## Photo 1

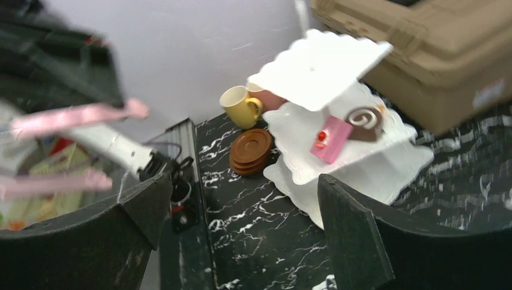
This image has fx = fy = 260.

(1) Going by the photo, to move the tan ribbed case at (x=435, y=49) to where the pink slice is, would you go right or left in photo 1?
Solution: Left.
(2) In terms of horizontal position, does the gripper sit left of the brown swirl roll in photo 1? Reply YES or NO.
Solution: YES.
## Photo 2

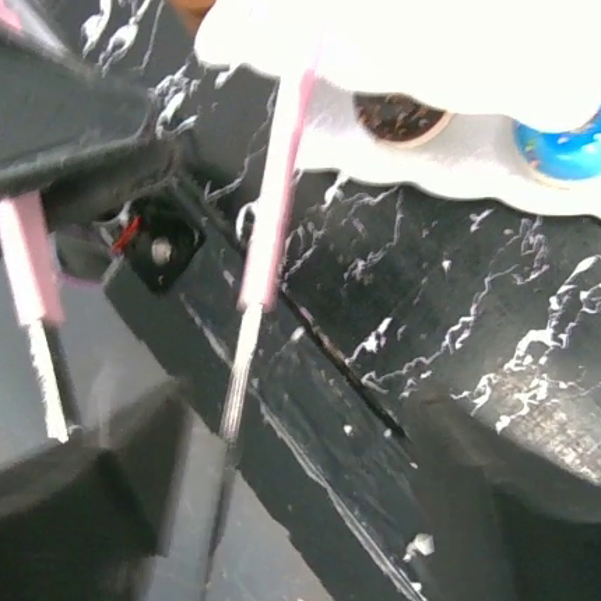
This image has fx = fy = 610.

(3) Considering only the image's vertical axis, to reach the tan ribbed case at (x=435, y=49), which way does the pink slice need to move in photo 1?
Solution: Up.
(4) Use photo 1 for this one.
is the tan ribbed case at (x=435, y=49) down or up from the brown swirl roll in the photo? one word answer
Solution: Up.
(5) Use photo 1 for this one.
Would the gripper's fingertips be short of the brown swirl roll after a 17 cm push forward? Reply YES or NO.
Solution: YES.
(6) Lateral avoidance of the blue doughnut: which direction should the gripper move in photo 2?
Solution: Left.
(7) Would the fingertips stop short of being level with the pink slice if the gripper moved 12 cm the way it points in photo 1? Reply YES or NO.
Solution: YES.
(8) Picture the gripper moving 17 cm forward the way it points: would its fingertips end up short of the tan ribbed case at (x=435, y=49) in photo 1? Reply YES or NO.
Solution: YES.
